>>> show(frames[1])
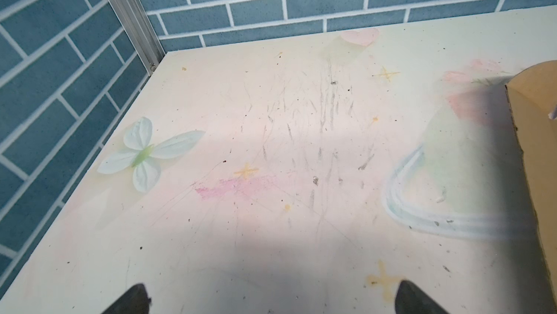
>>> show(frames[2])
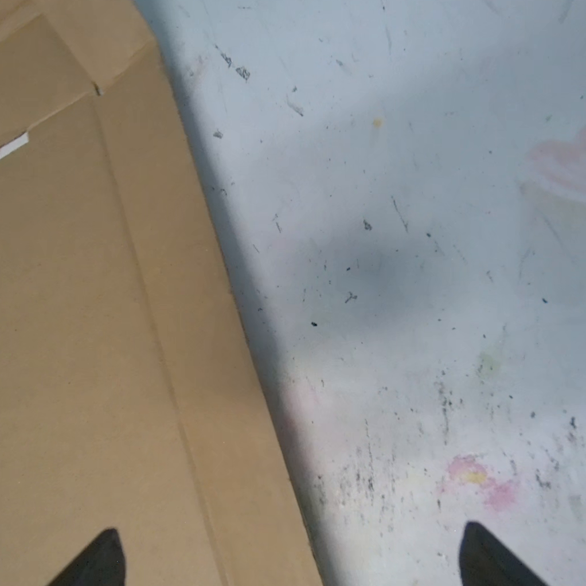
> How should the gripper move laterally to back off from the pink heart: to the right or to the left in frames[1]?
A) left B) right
A)
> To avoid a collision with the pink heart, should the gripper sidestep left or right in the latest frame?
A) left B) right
A)
